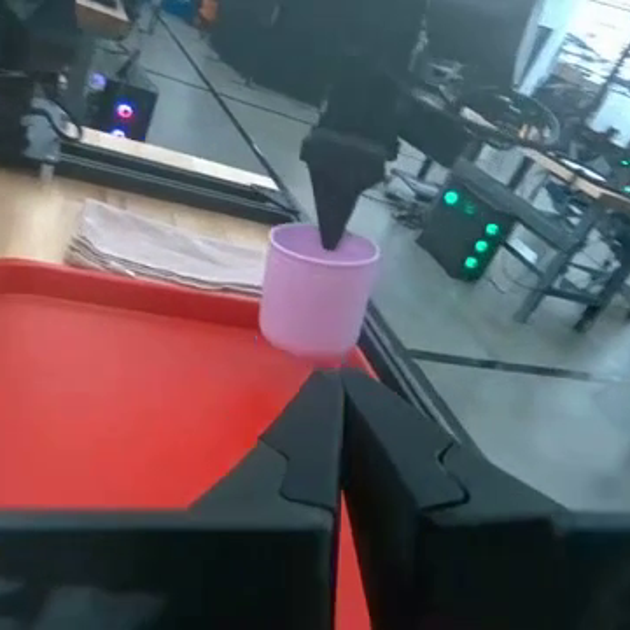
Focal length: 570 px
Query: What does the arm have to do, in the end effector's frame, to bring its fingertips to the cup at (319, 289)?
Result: right 16 mm, then down 77 mm, then forward 307 mm
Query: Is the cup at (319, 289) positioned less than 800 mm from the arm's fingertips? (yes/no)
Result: yes
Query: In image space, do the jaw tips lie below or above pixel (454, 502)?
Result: above
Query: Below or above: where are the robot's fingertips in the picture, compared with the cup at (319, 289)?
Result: below
